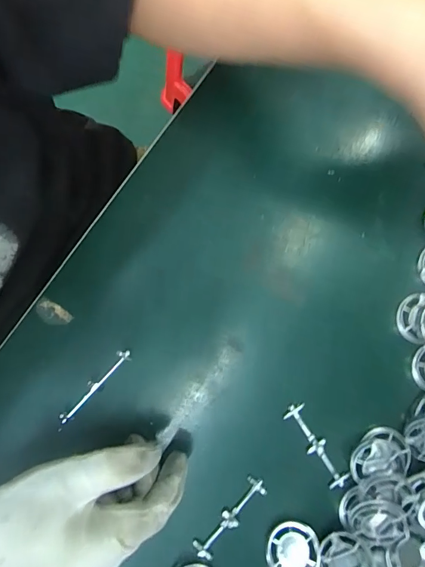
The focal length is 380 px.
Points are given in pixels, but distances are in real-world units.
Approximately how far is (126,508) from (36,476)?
0.060 meters

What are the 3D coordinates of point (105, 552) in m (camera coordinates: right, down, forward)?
(-0.062, 0.156, 0.222)

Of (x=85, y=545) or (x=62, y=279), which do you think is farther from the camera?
(x=62, y=279)

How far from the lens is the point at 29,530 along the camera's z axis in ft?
0.736

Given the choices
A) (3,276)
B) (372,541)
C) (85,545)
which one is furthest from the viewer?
(3,276)

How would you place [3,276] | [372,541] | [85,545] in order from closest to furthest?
1. [85,545]
2. [372,541]
3. [3,276]

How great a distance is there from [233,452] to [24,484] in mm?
156

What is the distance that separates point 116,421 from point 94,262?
134 millimetres

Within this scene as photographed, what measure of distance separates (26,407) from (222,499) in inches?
6.74

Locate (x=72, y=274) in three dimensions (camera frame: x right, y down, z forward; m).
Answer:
(-0.116, -0.007, 0.317)

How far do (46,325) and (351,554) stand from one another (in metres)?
0.290

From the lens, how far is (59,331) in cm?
31.0

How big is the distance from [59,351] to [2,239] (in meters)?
0.124

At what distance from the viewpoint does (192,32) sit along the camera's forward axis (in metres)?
0.274

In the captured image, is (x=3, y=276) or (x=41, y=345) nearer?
(x=41, y=345)

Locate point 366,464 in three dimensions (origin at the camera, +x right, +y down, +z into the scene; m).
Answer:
(0.118, 0.138, 0.291)

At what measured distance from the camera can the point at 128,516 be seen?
0.236 meters

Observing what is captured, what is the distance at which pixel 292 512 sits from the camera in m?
0.295

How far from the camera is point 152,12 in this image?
0.887ft

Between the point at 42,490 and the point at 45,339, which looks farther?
the point at 45,339

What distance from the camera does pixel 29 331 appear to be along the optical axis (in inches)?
12.11

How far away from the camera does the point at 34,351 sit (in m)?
0.305

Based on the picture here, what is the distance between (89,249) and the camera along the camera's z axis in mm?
320
